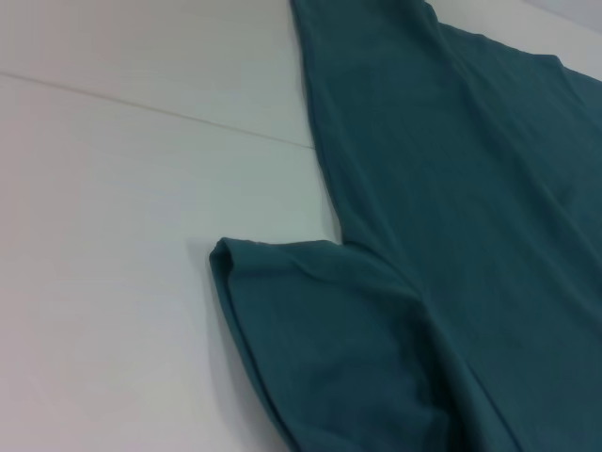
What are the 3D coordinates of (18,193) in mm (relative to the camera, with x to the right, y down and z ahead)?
(-119, -16, 250)

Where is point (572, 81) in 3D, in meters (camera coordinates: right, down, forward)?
(0.325, -0.175, 0.679)

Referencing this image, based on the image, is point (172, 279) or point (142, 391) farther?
point (172, 279)

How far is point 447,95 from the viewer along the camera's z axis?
19.94 inches

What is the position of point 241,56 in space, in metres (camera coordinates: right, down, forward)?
(-0.039, -0.128, 0.423)

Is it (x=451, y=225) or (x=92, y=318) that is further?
(x=451, y=225)

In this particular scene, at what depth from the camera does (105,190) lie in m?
0.271

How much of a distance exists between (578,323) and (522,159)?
0.178m

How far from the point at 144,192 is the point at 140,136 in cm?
4.6

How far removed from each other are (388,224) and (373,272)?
4.8 centimetres

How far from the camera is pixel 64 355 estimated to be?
0.675 ft

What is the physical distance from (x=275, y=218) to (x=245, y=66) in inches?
6.26

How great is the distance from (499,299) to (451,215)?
6.6cm

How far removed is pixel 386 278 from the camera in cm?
29.8

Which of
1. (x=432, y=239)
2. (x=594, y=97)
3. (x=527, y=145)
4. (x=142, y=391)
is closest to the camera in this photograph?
(x=142, y=391)

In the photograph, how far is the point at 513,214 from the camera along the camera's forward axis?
392mm

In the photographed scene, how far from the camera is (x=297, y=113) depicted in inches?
15.45

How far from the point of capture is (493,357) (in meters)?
0.287

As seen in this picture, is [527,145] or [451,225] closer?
[451,225]

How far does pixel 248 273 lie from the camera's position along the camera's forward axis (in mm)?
264

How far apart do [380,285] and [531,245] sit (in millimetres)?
135

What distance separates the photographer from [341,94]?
0.429 meters

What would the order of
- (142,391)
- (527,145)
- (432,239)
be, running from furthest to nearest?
(527,145) > (432,239) > (142,391)
